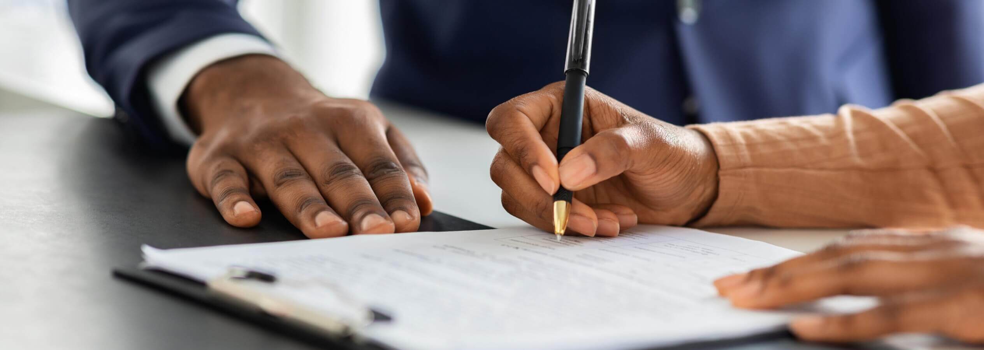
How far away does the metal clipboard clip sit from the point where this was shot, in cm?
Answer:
roughly 56.0 cm
